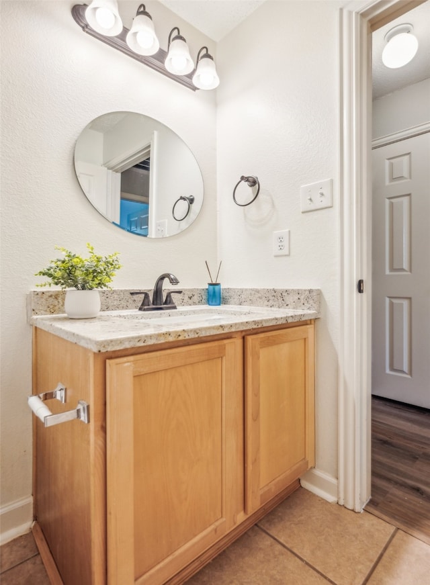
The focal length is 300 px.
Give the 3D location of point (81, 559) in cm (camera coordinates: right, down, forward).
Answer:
(-32, 64, 72)

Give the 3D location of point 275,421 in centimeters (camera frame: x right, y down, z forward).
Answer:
(21, 46, 107)

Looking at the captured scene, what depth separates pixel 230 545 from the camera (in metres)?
1.02

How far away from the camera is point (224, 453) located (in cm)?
91

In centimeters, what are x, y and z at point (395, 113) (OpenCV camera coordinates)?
(129, -128, 217)

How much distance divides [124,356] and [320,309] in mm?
859

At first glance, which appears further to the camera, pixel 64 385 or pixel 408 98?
pixel 408 98

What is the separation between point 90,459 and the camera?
0.66 metres

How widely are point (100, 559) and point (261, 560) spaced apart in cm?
55

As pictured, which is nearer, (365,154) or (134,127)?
(365,154)

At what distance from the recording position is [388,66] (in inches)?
70.2

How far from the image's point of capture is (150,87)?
146cm

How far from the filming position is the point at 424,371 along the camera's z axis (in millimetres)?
2070

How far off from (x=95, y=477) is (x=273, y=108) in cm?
160

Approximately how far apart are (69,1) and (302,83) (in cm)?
100

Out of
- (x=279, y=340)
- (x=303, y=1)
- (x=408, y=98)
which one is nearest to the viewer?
(x=279, y=340)

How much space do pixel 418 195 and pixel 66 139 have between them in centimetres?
216

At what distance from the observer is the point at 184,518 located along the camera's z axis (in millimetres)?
817

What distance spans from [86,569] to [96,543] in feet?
0.34

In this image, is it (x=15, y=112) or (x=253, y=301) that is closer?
(x=15, y=112)

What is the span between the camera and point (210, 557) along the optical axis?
958 mm

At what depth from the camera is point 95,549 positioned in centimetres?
66

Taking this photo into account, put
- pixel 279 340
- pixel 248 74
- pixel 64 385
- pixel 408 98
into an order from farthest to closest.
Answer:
pixel 408 98 → pixel 248 74 → pixel 279 340 → pixel 64 385
